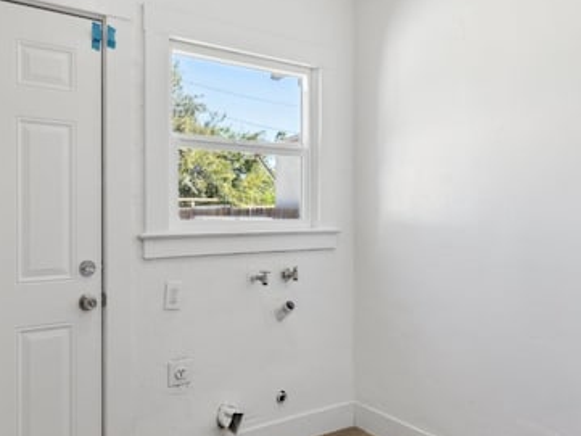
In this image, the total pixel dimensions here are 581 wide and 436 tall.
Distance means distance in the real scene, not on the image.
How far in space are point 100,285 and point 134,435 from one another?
71 cm

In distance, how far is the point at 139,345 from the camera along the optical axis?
220 cm

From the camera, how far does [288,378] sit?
110 inches

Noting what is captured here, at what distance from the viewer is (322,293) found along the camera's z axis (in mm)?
2955

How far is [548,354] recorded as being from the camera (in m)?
2.27

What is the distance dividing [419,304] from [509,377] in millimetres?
534

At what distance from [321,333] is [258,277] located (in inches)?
23.5

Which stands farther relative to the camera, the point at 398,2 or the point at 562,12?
the point at 398,2

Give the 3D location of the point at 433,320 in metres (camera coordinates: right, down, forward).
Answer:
(0.72, 0.53, 2.70)

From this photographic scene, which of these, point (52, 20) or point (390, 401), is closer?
point (52, 20)

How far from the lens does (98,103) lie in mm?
2039

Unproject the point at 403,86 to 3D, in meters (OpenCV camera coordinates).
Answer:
(0.61, -0.73, 2.82)

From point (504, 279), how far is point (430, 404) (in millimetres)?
791

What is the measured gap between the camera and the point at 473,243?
2531mm

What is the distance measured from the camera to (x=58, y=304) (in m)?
1.95

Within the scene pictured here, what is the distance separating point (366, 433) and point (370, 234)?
3.80 ft

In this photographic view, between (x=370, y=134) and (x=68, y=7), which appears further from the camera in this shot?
(x=370, y=134)

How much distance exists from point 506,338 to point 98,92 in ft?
6.99

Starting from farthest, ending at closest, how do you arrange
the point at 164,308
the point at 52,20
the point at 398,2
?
the point at 398,2
the point at 164,308
the point at 52,20

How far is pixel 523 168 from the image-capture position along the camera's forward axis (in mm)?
2331

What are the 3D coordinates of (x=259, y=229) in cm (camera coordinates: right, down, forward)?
(-17, 6, 264)

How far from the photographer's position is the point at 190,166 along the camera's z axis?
8.04 ft

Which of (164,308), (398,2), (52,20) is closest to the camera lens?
(52,20)
